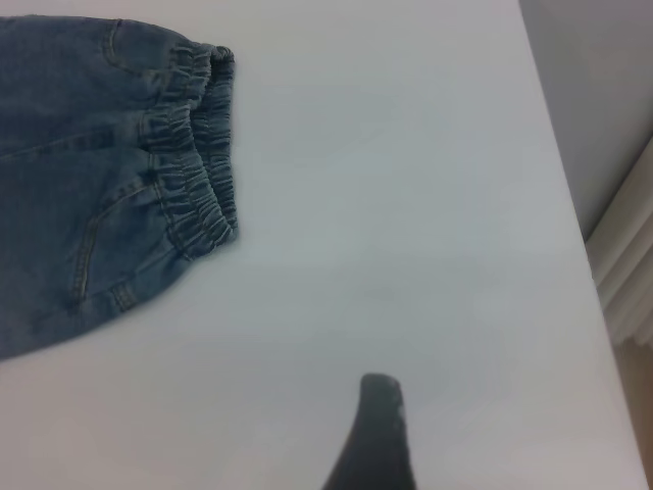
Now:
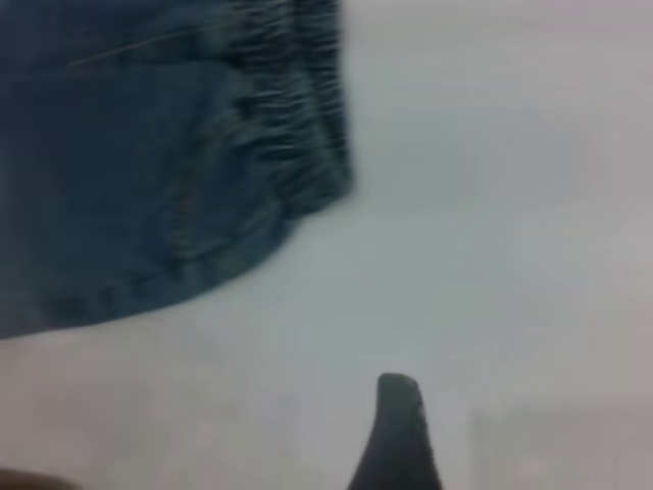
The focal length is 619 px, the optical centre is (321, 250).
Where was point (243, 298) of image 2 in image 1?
[136, 330]
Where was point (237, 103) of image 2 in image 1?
[141, 174]
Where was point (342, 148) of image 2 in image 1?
[230, 207]
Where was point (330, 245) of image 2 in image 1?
[217, 282]
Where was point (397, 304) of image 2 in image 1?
[276, 326]
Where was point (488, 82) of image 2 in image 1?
[344, 165]
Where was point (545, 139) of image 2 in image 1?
[389, 202]
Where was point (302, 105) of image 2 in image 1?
[196, 174]
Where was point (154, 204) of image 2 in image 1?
[59, 255]
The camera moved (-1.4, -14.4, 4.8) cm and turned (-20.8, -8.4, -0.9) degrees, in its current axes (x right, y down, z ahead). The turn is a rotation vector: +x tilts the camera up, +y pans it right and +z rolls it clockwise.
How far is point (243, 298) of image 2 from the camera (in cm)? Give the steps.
In image 1: (136, 330)
Lens distortion: small
Corrected for the turn = (136, 330) rotated by (20.8, 8.4, 0.9) degrees = (230, 101)
Shift in y = 101 - 298 = -197 px
Pixels from centre = 101 - 250 = -149 px
Depth = (focal length * move down - pixels from centre * move ahead) / shift = (619 * (-14.4) - (-149) * 4.8) / (-197) = (-8913.6 - (-715.2)) / (-197) = -8198.4 / (-197) = 41.6 cm
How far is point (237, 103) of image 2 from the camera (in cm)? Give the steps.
In image 1: (141, 174)
Lens distortion: small
Corrected for the turn = (141, 174) rotated by (20.8, 8.4, 0.9) degrees = (225, -72)
Shift in y = -72 - 103 = -175 px
Pixels from centre = -72 - 250 = -322 px
Depth = (focal length * move down - pixels from centre * move ahead) / shift = (619 * (-14.4) - (-322) * 4.8) / (-175) = (-8913.6 - (-1545.6)) / (-175) = -7368 / (-175) = 42.1 cm
